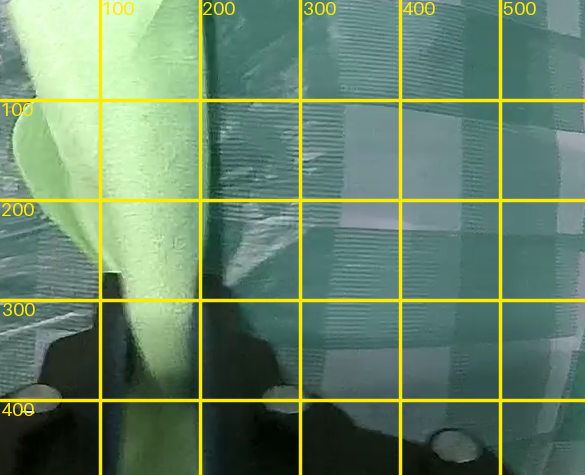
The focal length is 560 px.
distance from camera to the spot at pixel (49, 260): 122 mm
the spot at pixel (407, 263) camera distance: 142 mm
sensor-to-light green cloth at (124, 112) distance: 111 mm
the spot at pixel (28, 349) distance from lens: 122 mm
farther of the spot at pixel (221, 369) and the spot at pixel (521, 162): the spot at pixel (521, 162)
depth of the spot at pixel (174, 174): 114 mm
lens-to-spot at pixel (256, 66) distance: 131 mm
